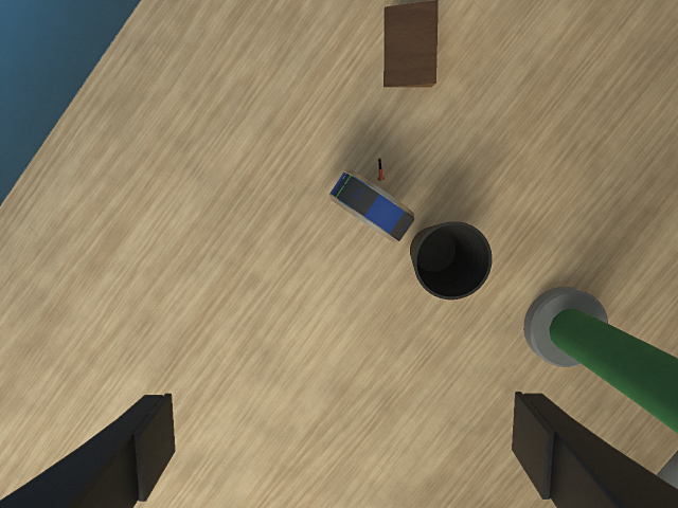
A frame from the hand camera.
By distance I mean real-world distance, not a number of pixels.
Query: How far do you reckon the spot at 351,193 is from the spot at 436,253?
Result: 0.14 metres
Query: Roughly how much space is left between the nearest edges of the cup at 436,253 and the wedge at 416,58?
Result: 0.14 metres
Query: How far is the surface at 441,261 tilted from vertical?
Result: 89°
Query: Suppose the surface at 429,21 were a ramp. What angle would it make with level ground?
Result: 23°
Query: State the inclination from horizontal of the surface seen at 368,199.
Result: 16°
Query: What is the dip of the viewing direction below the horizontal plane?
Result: 81°
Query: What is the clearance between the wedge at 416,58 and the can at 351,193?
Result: 0.10 metres
